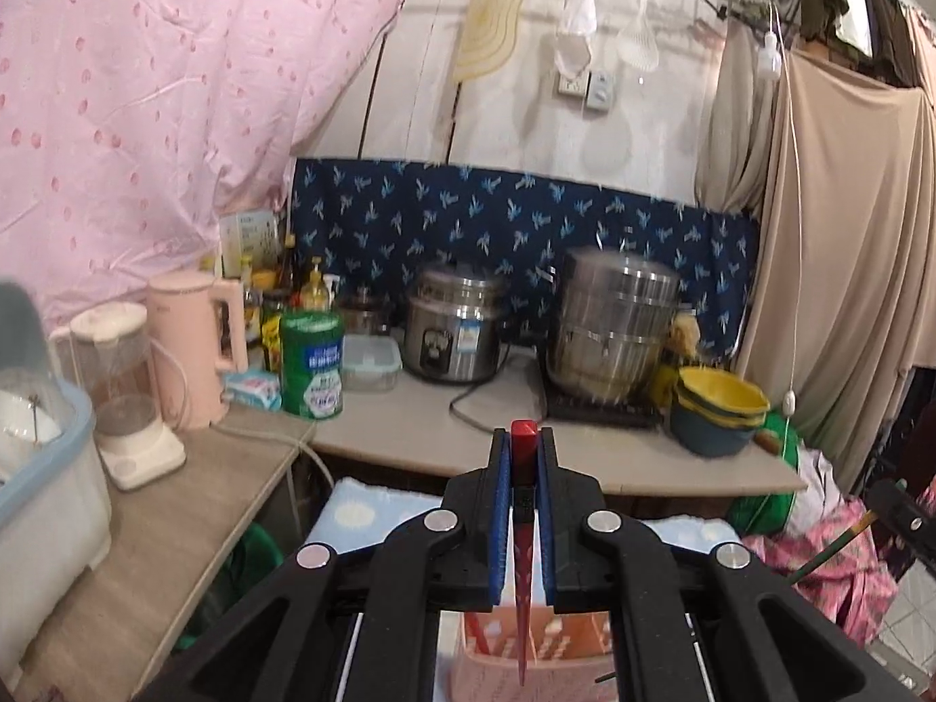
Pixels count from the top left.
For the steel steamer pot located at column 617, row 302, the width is 255 millimeters.
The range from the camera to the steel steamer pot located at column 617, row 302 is 840 millimeters.
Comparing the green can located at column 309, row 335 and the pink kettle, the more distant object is the green can.
